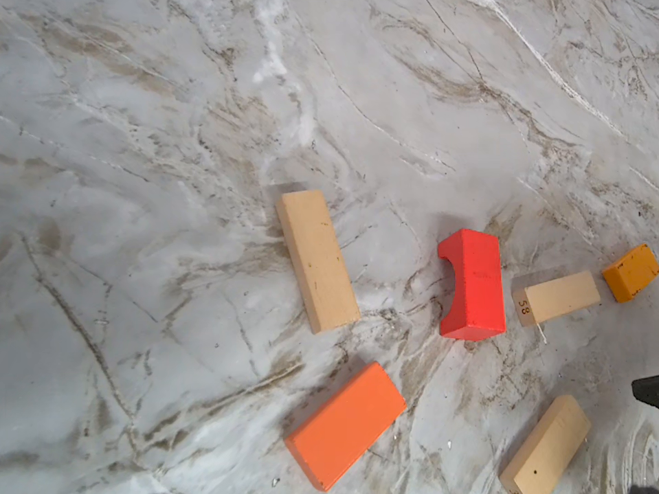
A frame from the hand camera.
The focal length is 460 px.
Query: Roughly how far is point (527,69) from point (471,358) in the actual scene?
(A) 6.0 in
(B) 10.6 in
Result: B
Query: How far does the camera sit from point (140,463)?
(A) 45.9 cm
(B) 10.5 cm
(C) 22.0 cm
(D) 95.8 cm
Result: C
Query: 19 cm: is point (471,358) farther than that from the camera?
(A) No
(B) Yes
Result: B
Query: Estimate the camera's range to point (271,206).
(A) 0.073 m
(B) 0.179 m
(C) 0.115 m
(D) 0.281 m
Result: D
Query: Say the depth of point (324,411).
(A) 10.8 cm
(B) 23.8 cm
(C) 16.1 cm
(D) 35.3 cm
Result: B
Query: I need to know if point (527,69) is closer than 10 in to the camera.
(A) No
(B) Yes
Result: A
